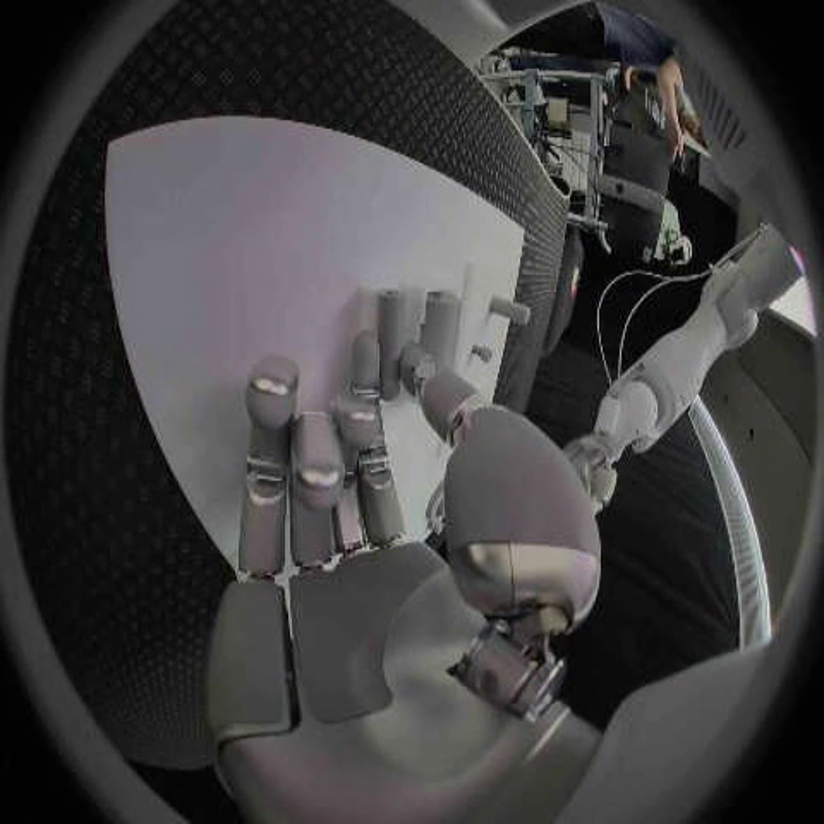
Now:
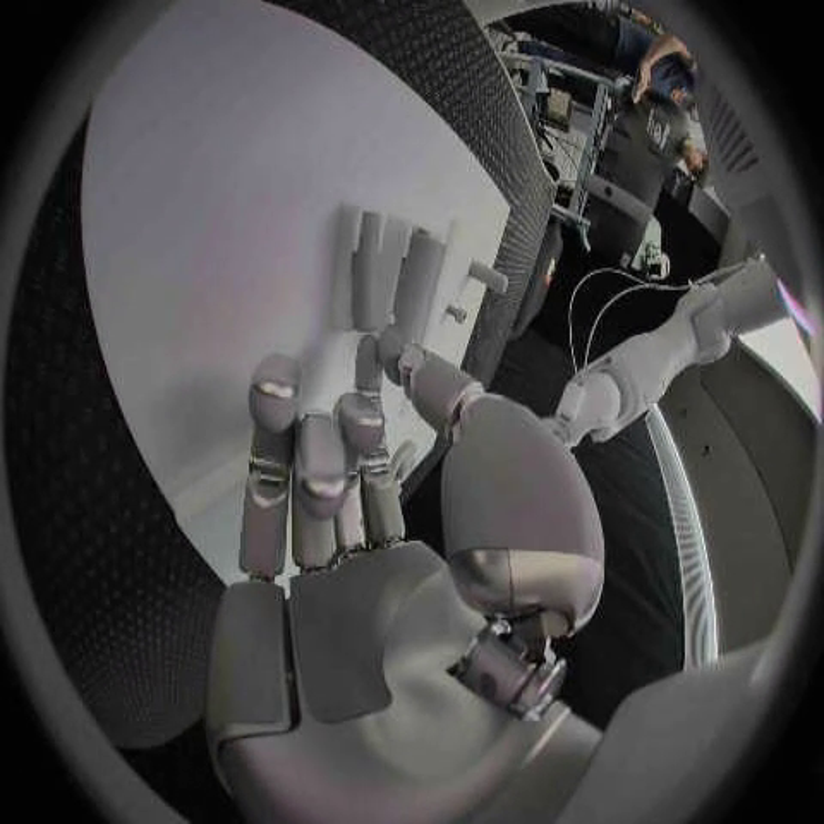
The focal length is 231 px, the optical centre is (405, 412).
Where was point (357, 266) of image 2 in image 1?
[379, 337]
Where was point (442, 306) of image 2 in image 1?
[466, 349]
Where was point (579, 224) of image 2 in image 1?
[596, 228]
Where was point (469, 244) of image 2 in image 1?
[487, 282]
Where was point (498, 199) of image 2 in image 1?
[512, 229]
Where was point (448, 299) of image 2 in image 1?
[472, 341]
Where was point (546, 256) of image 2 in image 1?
[568, 268]
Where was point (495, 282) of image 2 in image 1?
[517, 315]
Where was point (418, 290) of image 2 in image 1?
[438, 350]
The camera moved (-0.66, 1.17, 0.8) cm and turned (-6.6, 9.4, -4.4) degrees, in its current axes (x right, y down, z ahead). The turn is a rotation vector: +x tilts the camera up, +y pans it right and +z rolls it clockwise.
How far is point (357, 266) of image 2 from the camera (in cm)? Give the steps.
Same point in image 1: (379, 337)
Lens distortion: too large to triangulate
Depth by eye: about 11.6 cm
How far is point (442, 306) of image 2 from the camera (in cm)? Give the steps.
Same point in image 1: (466, 349)
Lens distortion: too large to triangulate
Depth by eye: about 21.3 cm
